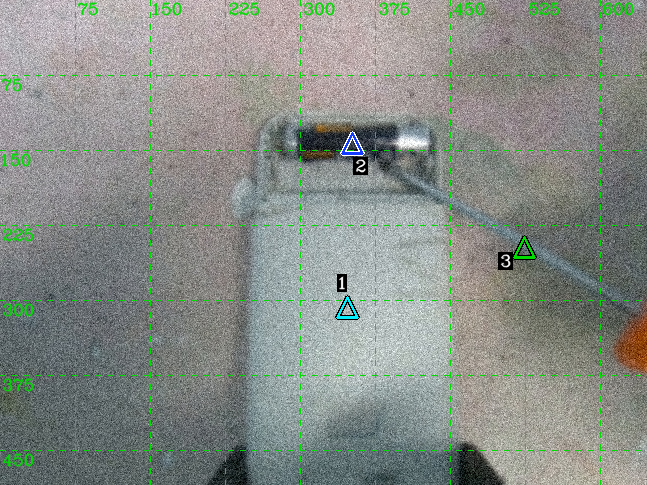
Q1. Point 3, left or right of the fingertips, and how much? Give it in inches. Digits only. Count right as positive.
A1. +2.0

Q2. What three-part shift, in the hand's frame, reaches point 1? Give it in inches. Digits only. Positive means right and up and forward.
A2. [+0.0, +1.6, +0.4]

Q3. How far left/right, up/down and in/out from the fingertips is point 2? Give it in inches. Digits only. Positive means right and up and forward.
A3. [+0.1, +2.8, +1.3]

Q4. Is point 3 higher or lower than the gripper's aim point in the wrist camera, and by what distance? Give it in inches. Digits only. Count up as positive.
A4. +1.8

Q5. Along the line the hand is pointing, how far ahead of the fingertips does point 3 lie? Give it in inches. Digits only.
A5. 1.2

